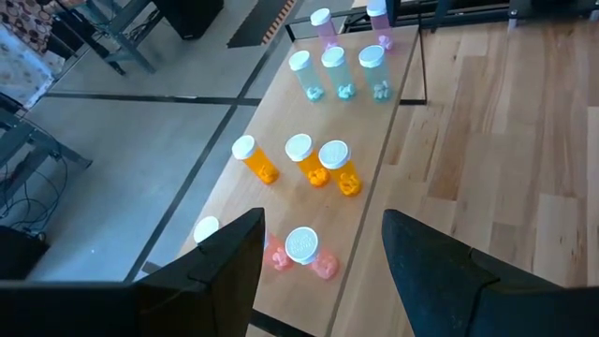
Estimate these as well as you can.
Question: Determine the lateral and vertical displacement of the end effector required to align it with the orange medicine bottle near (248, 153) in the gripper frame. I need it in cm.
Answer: left by 6.5 / down by 3.4

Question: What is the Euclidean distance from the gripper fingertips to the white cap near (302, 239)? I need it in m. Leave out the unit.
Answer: 0.125

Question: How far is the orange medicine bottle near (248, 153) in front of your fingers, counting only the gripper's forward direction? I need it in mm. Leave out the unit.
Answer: 203

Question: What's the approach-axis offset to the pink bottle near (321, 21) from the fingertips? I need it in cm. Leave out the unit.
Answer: 34.3

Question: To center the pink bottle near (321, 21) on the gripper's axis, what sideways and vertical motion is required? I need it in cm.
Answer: right by 1.5 / up by 10.4

